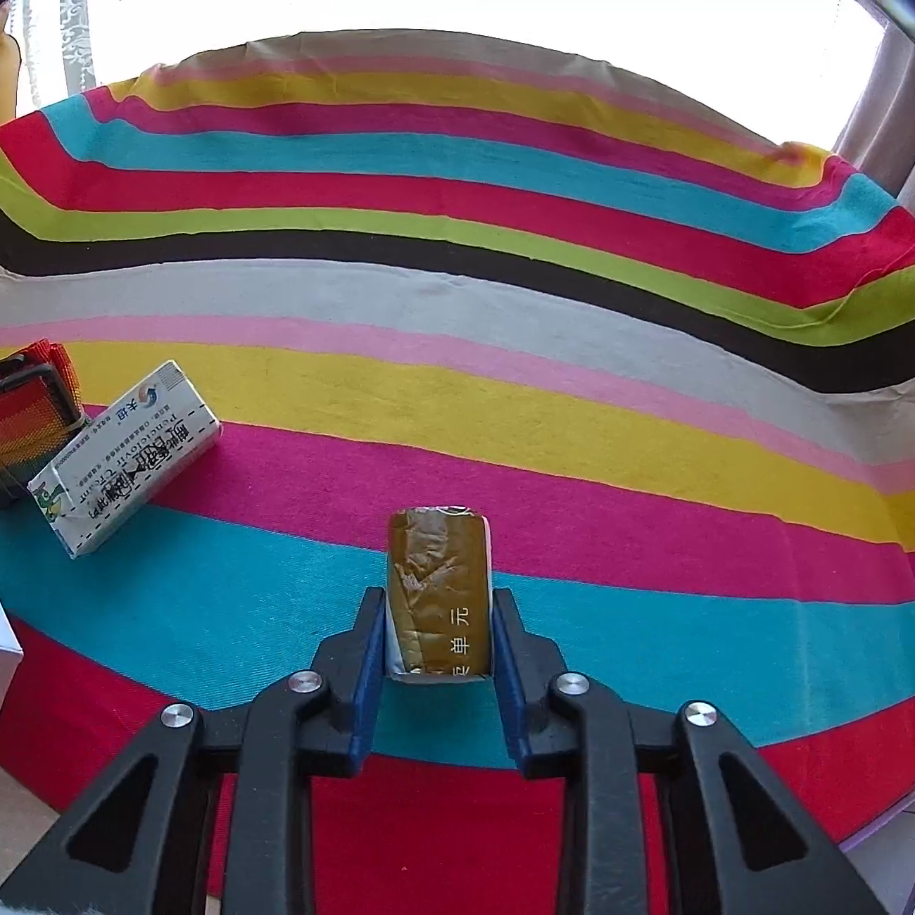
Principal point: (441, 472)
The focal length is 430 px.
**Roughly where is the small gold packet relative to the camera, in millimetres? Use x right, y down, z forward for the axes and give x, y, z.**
(1, 27, 107)

